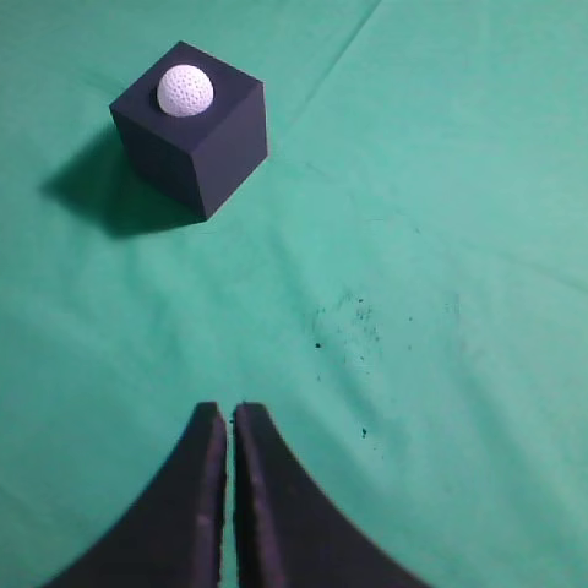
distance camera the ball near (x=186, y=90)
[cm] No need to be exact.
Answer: 41
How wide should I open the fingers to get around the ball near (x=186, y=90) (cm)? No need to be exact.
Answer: 4
